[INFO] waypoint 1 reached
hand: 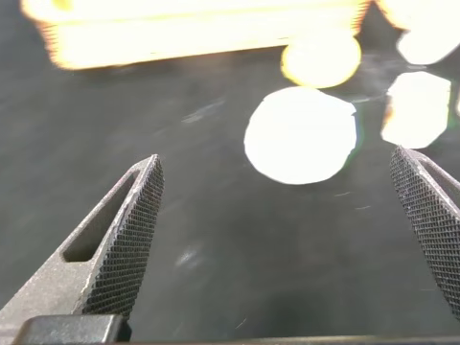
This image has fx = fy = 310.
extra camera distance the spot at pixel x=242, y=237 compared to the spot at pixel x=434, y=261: 19.8 centimetres
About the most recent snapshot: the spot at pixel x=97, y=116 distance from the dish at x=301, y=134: 22.3 centimetres
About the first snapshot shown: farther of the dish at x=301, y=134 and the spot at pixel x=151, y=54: The spot at pixel x=151, y=54
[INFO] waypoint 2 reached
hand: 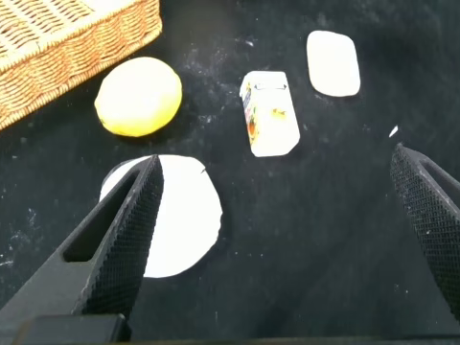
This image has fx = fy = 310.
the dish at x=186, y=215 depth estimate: 26.8 centimetres
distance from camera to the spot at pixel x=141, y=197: 9.9 centimetres
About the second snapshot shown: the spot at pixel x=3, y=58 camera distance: 24.1 centimetres
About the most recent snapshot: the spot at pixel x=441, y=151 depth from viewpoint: 37.9 centimetres
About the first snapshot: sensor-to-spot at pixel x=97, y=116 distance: 34.6 centimetres
